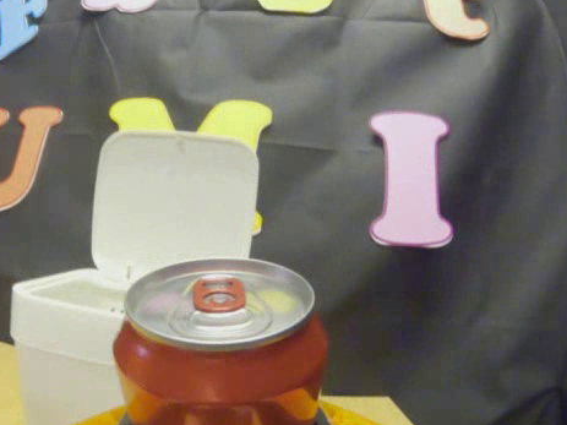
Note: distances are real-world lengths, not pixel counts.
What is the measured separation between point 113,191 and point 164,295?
376 mm

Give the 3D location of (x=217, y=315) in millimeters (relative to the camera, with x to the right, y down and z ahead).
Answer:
(-17, 31, 101)

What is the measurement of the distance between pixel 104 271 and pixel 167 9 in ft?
2.536

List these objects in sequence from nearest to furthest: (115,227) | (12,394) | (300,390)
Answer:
(300,390)
(115,227)
(12,394)

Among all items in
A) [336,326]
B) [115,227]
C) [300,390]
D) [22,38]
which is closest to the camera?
[300,390]

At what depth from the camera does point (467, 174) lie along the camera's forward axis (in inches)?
28.74

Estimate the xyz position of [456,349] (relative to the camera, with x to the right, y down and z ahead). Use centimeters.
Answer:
(36.5, 30.7, 70.5)

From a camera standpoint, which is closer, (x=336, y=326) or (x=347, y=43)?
(x=336, y=326)

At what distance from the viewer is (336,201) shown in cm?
75.0

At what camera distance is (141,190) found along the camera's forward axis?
444mm

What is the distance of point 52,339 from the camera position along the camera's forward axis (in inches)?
9.51

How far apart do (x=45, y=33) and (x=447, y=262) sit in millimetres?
1168

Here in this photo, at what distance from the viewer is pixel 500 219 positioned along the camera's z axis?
722 mm

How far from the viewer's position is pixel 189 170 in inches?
17.54

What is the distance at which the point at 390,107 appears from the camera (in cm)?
77.0

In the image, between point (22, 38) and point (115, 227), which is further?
point (22, 38)

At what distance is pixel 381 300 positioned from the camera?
0.725m

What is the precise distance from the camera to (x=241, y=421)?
0.287 feet

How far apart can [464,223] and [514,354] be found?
1.112 feet

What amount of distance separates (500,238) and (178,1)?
0.968m

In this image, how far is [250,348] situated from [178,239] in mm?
379

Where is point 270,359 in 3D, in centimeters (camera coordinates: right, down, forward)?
(-0.3, 4.2, 9.3)

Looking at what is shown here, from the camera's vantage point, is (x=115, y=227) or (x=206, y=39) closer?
(x=115, y=227)
